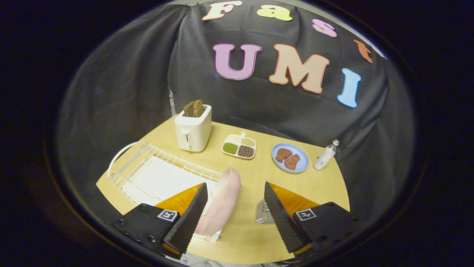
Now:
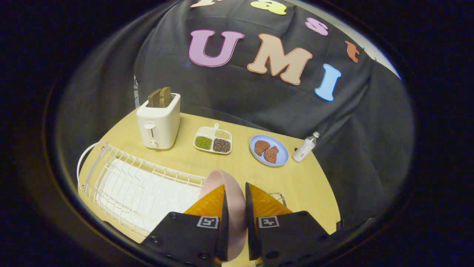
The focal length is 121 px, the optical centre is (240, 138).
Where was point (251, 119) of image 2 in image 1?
[278, 128]
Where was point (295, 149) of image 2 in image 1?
[317, 157]
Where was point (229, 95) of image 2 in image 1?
[257, 106]
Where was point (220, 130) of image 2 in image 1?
[246, 138]
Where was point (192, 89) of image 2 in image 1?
[221, 100]
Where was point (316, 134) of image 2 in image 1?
[335, 142]
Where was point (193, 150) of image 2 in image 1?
[221, 154]
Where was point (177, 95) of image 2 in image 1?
[208, 107]
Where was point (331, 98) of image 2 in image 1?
[354, 104]
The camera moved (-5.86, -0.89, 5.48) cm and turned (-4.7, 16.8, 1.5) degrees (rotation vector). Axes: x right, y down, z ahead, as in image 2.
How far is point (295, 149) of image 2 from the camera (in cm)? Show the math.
Match in image 1: (317, 157)
Lens distortion: too large to triangulate
Depth ≈ 65.2 cm
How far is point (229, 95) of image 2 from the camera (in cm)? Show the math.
Match in image 1: (257, 106)
Lens distortion: too large to triangulate
Depth ≈ 71.1 cm
